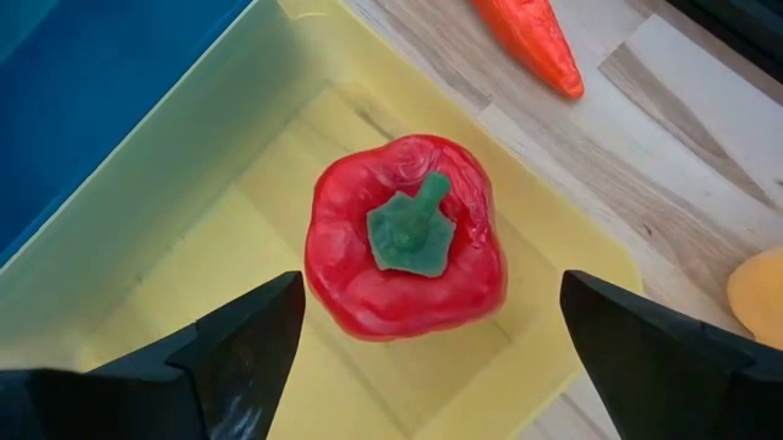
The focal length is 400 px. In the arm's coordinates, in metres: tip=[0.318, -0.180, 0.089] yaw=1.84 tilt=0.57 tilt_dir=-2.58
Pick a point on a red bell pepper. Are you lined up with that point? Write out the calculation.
Red bell pepper: at (408, 238)
Spot straight below the gripper: (436, 290)
Offset right in the image ≈ -0.008 m
Offset up in the image ≈ 0.016 m
Image right, in the arm's axes = (cos(yaw), sin(yaw)) = (cos(1.84), sin(1.84)) = (-0.266, 0.964)
Image up, in the arm's axes = (-sin(yaw), cos(yaw)) = (-0.964, -0.266)
Move = offset right × image right + offset up × image up = -0.008 × (-0.266, 0.964) + 0.016 × (-0.964, -0.266) = (-0.013, -0.012) m
Target = tip + move = (0.318, -0.180) + (-0.013, -0.012) = (0.305, -0.192) m
Distance to move = √((-0.013)² + (-0.012)²) = 0.018 m
Lined up (within 0.02 m)? 0.018 < 0.02, so yes
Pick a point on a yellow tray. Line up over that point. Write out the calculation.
Yellow tray: at (196, 293)
Spot straight below the gripper: (436, 290)
Offset right in the image ≈ -0.141 m
Offset up in the image ≈ -0.001 m
Image right, in the arm's axes = (cos(yaw), sin(yaw)) = (cos(1.84), sin(1.84)) = (-0.266, 0.964)
Image up, in the arm's axes = (-sin(yaw), cos(yaw)) = (-0.964, -0.266)
Move = offset right × image right + offset up × image up = -0.141 × (-0.266, 0.964) + (-0.001) × (-0.964, -0.266) = (0.038, -0.136) m
Target = tip + move = (0.318, -0.180) + (0.038, -0.136) = (0.356, -0.316) m
Distance to move = √(0.038² + (-0.136)²) = 0.141 m
Already lined up (within 0.02 m)? 0.141 ≥ 0.02, so no
